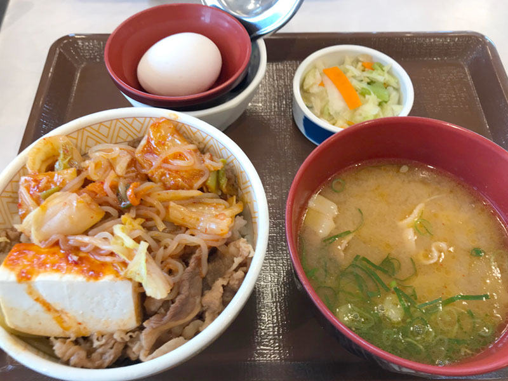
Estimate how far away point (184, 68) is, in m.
0.273
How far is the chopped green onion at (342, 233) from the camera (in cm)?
22.5
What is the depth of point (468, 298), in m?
0.209
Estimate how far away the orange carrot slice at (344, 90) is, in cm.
31.2
